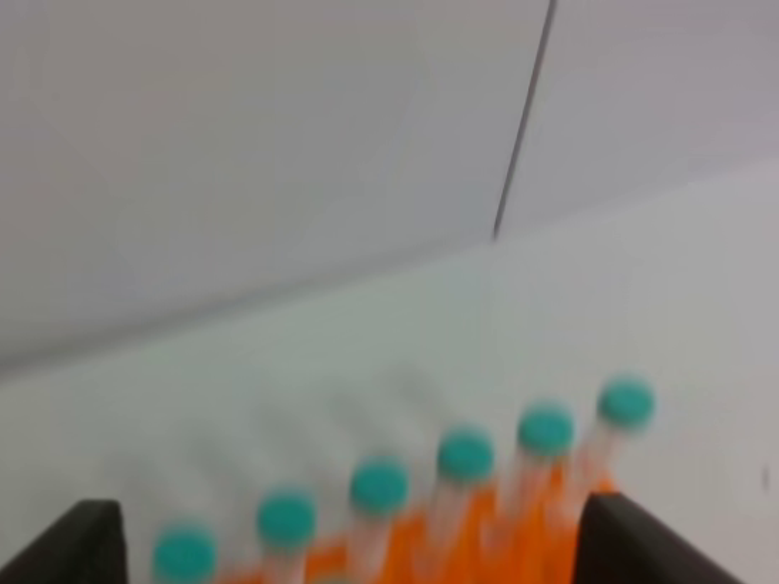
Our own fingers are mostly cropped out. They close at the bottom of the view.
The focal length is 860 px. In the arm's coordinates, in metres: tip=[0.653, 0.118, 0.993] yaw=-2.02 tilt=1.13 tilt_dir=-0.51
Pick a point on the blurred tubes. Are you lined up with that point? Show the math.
Blurred tubes: at (379, 489)
Spot straight below the gripper: below the image
Offset right in the image ≈ 0.036 m
Offset up in the image ≈ 0.110 m
Image right, in the arm's axes = (cos(yaw), sin(yaw)) = (cos(-2.02), sin(-2.02)) = (-0.434, -0.901)
Image up, in the arm's axes = (-sin(yaw), cos(yaw)) = (0.901, -0.434)
Move = offset right · image right + offset up · image up = 0.036 · (-0.434, -0.901) + 0.110 · (0.901, -0.434) = (0.083, -0.080) m
New position = tip + move = (0.653, 0.118) + (0.083, -0.080) = (0.736, 0.038) m
Distance to move = √(0.083² + (-0.080)²) = 0.115 m
Lined up (within 0.02 m)? 0.115 ≥ 0.02, so no
